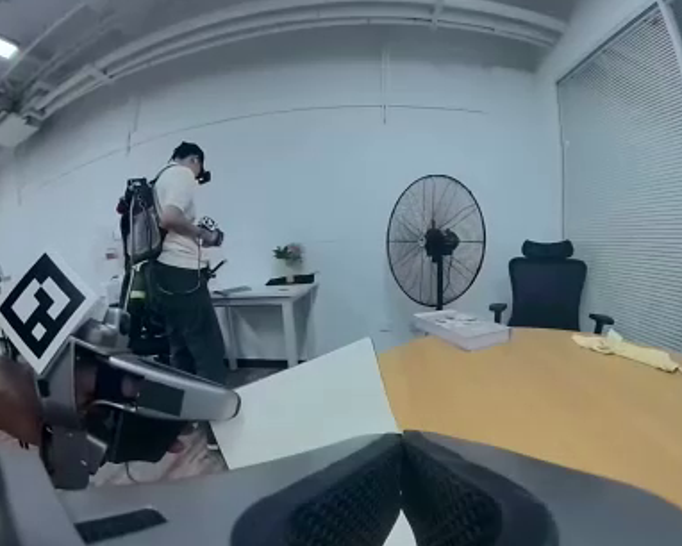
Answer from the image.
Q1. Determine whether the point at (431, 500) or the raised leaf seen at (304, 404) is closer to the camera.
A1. The point at (431, 500) is closer.

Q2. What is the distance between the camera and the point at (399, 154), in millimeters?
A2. Depth: 1973 millimeters.

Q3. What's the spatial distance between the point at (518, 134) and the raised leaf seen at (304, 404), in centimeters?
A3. I get 246.8 centimeters.

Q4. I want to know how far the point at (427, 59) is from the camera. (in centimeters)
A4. I'd estimate 188.1 centimeters.

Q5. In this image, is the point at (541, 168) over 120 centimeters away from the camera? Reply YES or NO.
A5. YES

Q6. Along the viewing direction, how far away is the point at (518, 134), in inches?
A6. Somewhere near 69.6 inches.

